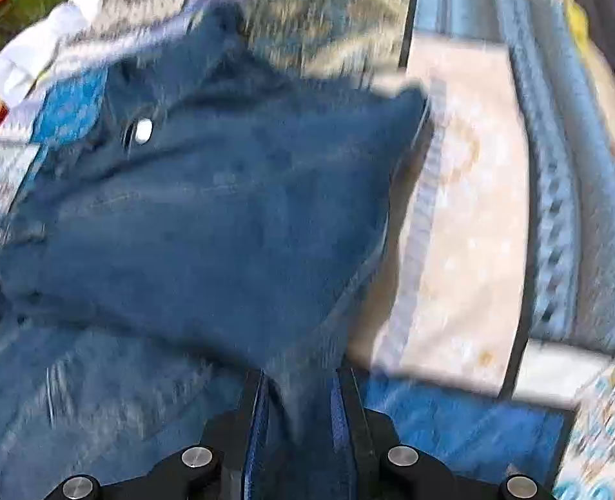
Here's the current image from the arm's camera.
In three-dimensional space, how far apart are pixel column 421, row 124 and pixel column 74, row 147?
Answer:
About 413 mm.
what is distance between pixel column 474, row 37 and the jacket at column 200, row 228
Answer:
About 297 mm.
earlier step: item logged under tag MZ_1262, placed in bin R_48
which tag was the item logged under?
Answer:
it was logged under tag MZ_1262.
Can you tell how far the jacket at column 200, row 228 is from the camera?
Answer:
About 248 mm.
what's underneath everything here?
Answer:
a patterned patchwork-style cloth
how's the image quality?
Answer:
pretty blurry, but well lit
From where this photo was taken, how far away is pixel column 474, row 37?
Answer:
About 307 mm.
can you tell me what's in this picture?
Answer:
a dark blue denim garment is spread over a colorful patchwork-style fabric, with a black two-fingered gripper reaching in from the bottom.
